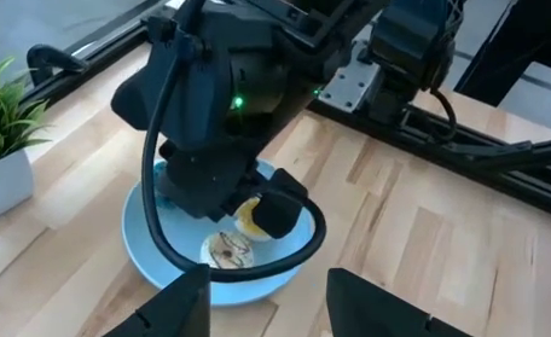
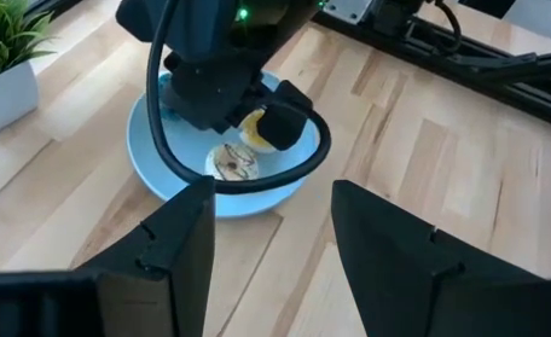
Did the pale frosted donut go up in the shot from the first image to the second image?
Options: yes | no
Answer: yes
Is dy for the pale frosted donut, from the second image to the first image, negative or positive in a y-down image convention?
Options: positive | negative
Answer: positive
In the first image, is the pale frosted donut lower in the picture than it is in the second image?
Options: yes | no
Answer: yes
